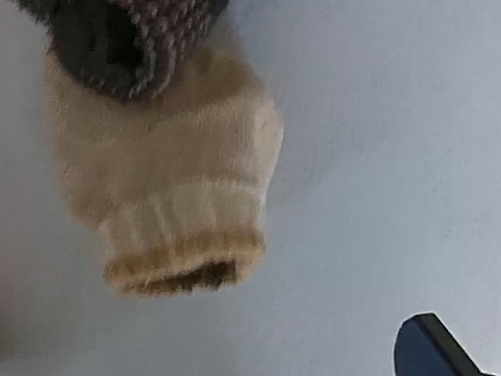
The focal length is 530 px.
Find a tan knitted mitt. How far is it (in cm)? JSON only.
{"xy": [169, 175], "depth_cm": 13.4}
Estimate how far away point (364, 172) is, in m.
0.168
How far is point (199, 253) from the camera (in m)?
0.128
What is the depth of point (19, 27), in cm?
17.7
